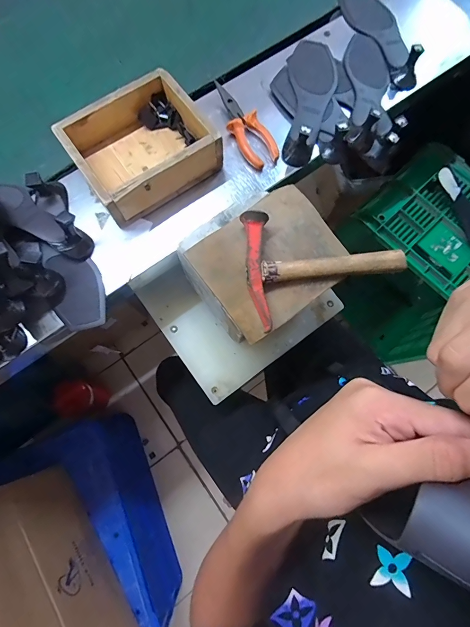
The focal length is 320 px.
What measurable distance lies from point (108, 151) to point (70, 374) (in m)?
0.768

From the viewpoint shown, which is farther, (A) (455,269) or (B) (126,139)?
(A) (455,269)

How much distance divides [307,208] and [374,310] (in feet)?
3.067

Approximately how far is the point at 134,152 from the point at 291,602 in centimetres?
55.5

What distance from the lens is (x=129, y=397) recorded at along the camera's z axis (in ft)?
3.742

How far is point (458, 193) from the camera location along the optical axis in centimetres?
70.2

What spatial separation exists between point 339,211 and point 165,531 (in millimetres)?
1260

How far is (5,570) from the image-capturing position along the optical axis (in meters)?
0.529

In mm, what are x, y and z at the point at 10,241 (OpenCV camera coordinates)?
(-296, -95, 424)

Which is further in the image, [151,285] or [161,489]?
[161,489]

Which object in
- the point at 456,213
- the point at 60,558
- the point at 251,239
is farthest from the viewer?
the point at 456,213

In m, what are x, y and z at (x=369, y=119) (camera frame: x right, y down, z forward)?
(0.196, -0.283, 0.470)

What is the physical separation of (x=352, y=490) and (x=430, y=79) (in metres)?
1.011

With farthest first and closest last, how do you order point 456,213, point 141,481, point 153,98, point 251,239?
point 141,481 > point 456,213 > point 153,98 > point 251,239

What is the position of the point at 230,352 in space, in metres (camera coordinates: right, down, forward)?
(-0.008, 0.066, 0.543)

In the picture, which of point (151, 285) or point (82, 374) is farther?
point (82, 374)

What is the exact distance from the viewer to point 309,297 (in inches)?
16.20

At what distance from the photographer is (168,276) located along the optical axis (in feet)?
1.788

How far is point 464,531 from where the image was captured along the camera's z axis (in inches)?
5.85

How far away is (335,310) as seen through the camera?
1.852ft

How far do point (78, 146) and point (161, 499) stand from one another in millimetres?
1060

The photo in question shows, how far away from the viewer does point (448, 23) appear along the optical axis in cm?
68.2

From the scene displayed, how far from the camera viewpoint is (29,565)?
0.574 m
